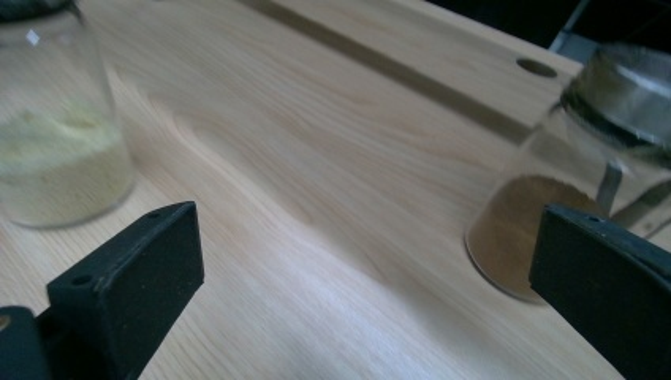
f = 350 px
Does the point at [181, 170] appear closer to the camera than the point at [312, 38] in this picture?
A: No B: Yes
B
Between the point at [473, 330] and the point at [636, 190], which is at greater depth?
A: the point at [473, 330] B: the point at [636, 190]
A
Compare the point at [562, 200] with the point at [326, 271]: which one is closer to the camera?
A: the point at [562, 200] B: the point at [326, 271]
A
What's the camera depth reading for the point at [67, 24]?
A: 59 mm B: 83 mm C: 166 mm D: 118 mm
D
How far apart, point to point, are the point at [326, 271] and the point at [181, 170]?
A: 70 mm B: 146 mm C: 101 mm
C
